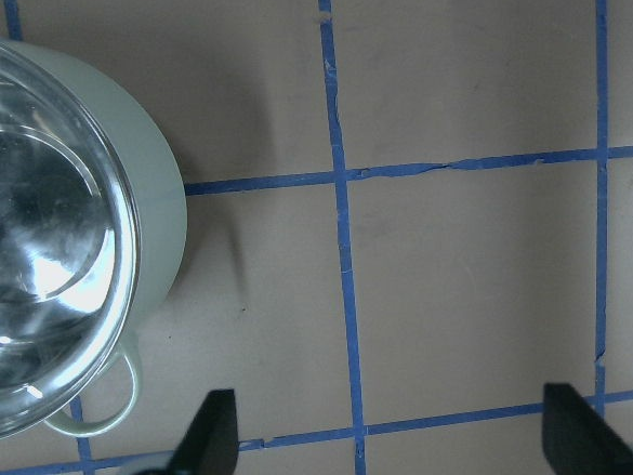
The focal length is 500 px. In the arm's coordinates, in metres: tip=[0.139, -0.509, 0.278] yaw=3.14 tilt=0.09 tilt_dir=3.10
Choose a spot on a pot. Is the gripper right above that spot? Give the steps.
Pot: pixel (94, 218)
Going straight down, the gripper lands at: (335, 252)
Error right in the picture ≈ -0.181 m
Error up in the picture ≈ 0.039 m
Picture right, in the arm's axes = (cos(yaw), sin(yaw)) = (cos(3.14), sin(3.14)) = (-1.000, 0.002)
Picture up, in the arm's axes = (-sin(yaw), cos(yaw)) = (-0.002, -1.000)
Move = error right × picture right + error up × picture up = -0.181 × (-1.000, 0.002) + 0.039 × (-0.002, -1.000) = (0.181, -0.039) m
New position = tip + move = (0.139, -0.509) + (0.181, -0.039) = (0.320, -0.548) m
Distance to move = √(0.181² + (-0.039)²) = 0.185 m
Lined up (within 0.02 m)? 0.185 ≥ 0.02, so no
